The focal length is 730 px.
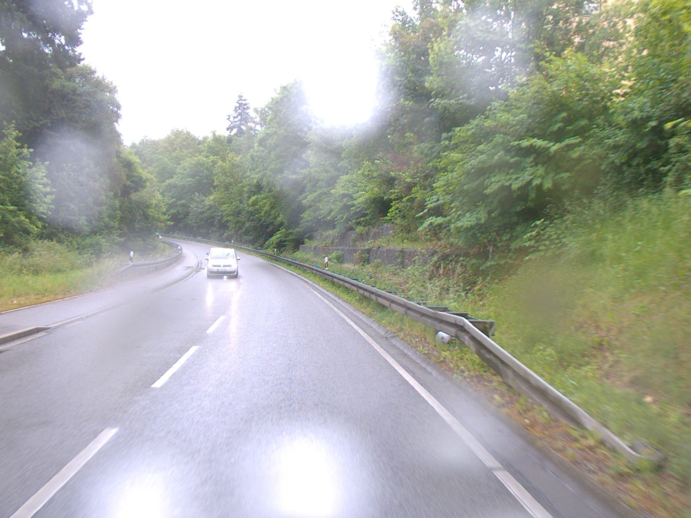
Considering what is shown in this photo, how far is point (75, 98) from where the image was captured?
157ft

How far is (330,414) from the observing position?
7140mm

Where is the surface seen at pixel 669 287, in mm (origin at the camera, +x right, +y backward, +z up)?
(4182, -9529, -346)

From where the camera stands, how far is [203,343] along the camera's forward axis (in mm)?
13090

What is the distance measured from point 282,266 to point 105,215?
48.7 ft

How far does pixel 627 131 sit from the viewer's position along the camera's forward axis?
14.4 metres

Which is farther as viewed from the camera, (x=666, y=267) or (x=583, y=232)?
(x=583, y=232)

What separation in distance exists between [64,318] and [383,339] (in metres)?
7.81

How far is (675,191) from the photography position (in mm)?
12718

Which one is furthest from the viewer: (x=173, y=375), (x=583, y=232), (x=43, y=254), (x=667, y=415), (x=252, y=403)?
(x=43, y=254)

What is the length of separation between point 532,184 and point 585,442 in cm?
1087

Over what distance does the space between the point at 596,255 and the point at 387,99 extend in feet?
48.8

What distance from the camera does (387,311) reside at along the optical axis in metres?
17.2

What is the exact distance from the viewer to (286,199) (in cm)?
7205

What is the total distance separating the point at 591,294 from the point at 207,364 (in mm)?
5896

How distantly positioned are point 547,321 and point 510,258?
4727mm

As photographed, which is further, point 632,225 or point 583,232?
point 583,232

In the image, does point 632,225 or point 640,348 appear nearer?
point 640,348

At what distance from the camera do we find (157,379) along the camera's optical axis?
29.6ft

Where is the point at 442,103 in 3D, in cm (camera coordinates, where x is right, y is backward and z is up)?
(299, -2247, 455)

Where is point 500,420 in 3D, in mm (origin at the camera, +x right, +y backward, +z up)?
(1483, -7056, -1476)

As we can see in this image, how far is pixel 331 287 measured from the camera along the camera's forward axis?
104 feet

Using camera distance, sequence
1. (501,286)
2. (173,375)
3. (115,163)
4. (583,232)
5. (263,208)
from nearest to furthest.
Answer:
(173,375)
(583,232)
(501,286)
(115,163)
(263,208)
